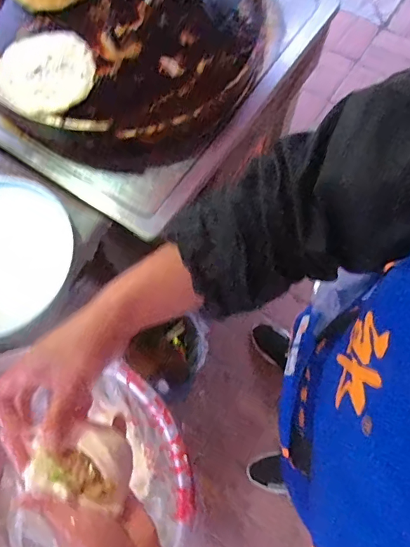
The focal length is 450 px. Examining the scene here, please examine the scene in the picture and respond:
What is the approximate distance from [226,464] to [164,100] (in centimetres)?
96.3

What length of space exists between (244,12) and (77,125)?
40.1cm

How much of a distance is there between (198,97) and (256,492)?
1.03m

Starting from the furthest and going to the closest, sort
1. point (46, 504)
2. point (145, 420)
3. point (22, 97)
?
point (22, 97)
point (145, 420)
point (46, 504)

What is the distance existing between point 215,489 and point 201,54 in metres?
1.07

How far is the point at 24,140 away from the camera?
0.84 m

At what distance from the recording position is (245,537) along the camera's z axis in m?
1.18

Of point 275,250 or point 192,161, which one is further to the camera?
point 192,161

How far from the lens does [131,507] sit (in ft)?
1.20

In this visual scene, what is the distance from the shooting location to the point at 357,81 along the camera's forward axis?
6.239ft

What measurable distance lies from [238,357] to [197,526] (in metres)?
0.49

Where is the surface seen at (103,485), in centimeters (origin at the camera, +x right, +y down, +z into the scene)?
(-8.4, 17.6, 36.0)

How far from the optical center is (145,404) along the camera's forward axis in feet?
1.86

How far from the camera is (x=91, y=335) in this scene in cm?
37.2

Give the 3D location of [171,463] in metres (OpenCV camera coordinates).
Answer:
(-0.041, 0.230, 0.530)

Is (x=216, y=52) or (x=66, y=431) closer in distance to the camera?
(x=66, y=431)

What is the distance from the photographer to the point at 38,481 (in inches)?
13.94

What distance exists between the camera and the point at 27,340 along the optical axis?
0.68 metres

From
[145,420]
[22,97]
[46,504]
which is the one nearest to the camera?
[46,504]

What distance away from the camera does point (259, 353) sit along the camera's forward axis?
1.40 metres

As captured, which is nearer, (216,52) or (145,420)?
(145,420)

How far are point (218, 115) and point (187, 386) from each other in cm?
70.0

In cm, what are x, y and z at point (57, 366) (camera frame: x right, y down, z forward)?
(-12.3, 7.8, 36.7)
